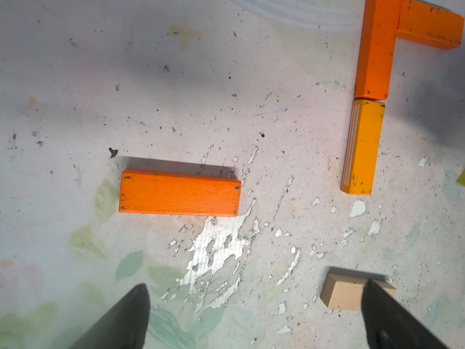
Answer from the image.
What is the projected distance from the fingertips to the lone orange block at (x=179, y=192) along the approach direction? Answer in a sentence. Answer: To be level with the lone orange block at (x=179, y=192), the gripper must still advance 3.4 in.
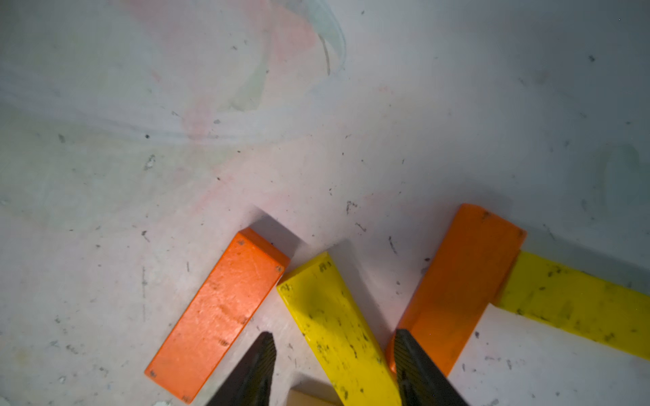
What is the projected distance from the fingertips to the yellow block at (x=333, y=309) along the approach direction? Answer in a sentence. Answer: To be level with the yellow block at (x=333, y=309), the gripper must still advance 0.8 in.
